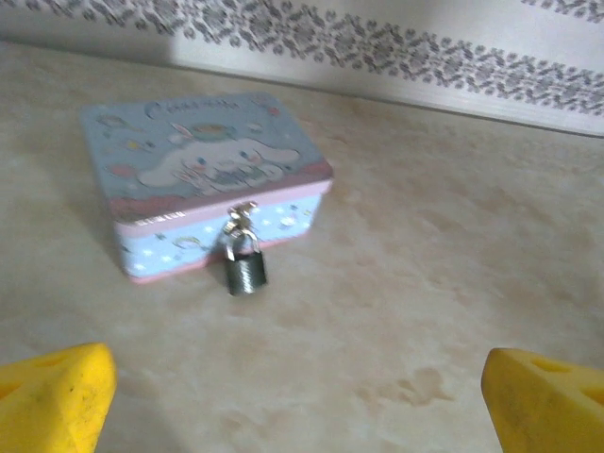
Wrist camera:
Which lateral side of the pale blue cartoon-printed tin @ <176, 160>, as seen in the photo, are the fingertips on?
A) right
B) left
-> A
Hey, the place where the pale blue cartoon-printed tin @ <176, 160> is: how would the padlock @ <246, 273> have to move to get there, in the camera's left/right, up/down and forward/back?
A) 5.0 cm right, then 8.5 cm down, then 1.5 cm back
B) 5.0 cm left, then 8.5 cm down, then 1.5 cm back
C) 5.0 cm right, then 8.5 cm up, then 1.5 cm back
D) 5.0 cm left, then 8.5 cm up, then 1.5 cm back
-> D
